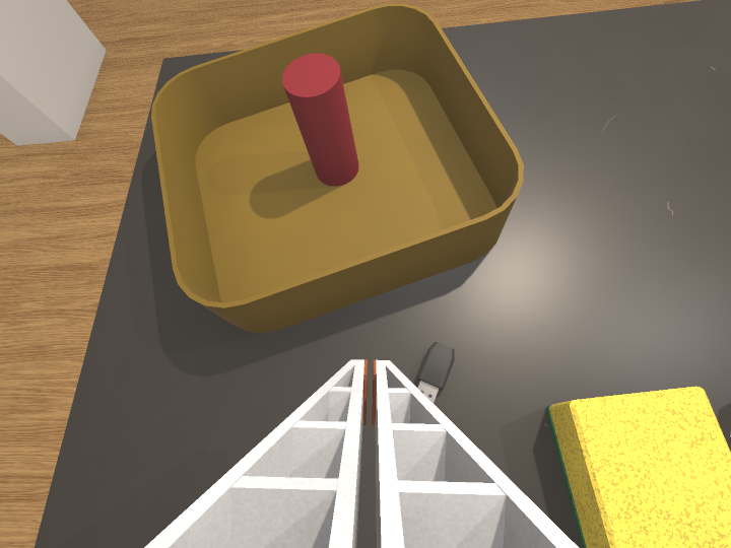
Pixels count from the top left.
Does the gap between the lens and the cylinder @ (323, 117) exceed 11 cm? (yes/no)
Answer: yes
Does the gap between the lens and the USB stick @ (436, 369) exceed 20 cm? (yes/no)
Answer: yes
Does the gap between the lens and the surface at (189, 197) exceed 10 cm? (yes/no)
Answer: yes
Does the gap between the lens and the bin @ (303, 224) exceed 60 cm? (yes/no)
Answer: no
